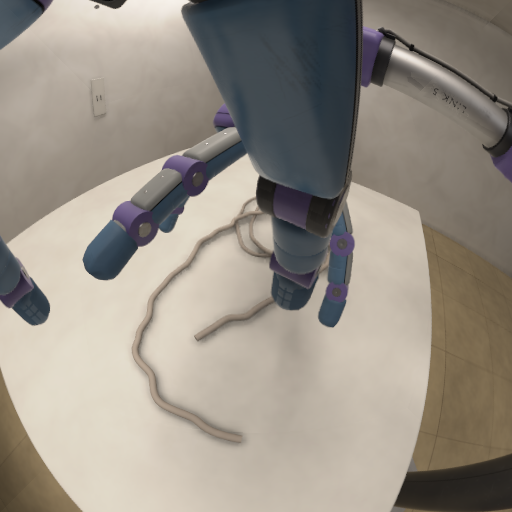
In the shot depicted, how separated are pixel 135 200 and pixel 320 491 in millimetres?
393

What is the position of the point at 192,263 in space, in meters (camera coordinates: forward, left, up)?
(0.486, 0.141, -0.017)

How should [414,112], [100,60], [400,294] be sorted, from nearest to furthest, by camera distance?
[400,294], [100,60], [414,112]

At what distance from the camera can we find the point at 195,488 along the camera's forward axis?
17.5cm

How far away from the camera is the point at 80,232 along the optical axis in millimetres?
532

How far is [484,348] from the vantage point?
3.325 ft

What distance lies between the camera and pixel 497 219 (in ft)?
5.248

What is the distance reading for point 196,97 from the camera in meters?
2.055

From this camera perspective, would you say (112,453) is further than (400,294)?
No

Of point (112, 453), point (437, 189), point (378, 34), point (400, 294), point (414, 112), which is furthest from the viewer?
point (437, 189)

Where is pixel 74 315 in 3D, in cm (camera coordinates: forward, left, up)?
(34.3, 37.0, -12.1)

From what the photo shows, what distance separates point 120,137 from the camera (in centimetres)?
156.7

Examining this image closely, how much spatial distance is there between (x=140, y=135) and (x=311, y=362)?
2274 mm

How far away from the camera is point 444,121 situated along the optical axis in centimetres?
151.1

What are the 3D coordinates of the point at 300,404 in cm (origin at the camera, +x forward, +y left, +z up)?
(28.5, -6.7, -22.5)

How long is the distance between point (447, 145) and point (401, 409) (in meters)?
2.763

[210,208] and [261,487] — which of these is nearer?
[261,487]

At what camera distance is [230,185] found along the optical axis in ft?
2.592

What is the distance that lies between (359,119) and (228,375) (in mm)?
2782

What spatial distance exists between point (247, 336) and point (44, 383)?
0.401m

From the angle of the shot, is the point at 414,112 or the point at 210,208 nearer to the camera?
the point at 210,208

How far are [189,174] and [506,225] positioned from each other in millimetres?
3513

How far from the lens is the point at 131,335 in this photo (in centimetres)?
34.0
